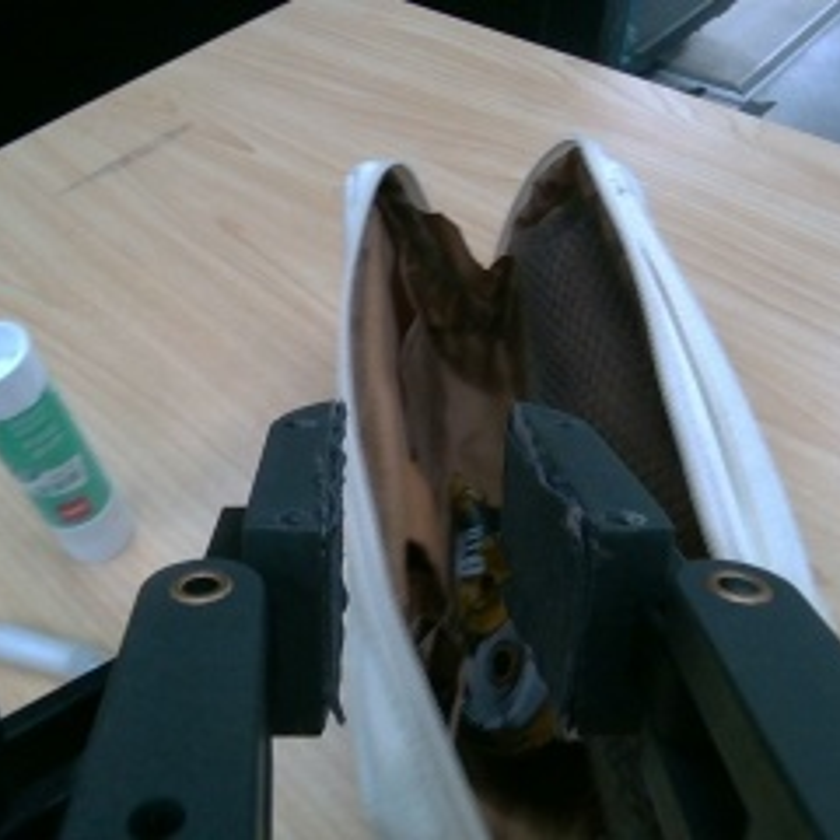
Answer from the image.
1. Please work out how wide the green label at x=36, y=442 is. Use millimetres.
21 mm
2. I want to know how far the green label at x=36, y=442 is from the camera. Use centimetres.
22 cm
